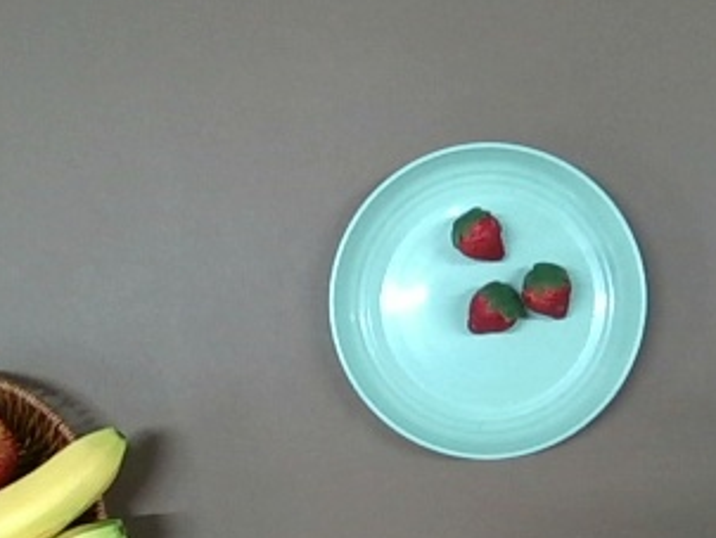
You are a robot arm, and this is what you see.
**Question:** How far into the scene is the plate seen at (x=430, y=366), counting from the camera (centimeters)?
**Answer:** 59.7 cm

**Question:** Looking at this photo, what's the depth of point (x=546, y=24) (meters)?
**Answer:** 0.610 m

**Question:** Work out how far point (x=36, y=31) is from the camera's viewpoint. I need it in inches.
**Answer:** 25.8 in

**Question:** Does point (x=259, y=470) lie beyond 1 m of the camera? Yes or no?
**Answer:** no

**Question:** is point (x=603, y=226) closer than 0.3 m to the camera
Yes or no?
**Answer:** no

